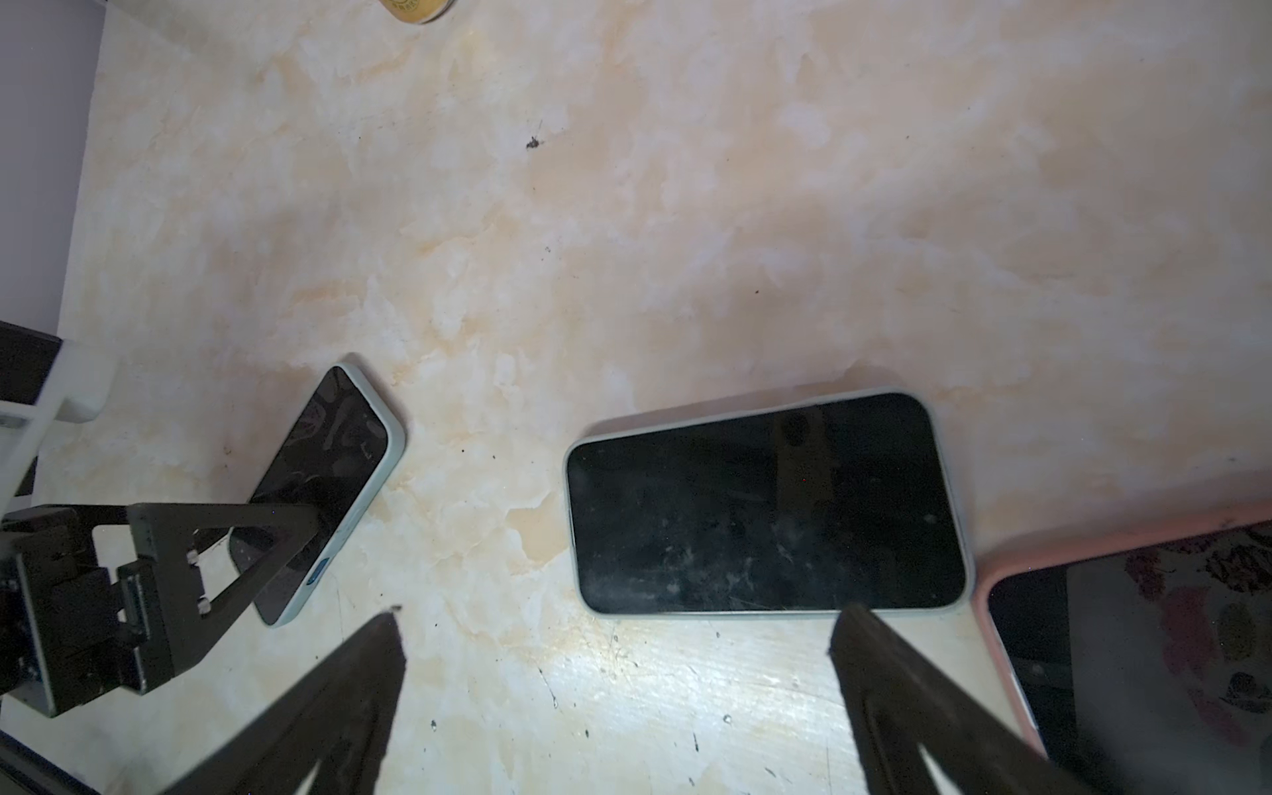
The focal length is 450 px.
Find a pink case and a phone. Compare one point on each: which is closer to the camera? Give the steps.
Pink case: at (1004, 564), depth ≈ 14.8 cm
Phone: at (788, 509), depth ≈ 17.0 cm
Comparison: 14.8 < 17.0
Closer to the camera: pink case
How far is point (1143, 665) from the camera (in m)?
0.132
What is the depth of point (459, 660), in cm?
23.0
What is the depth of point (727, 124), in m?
0.207
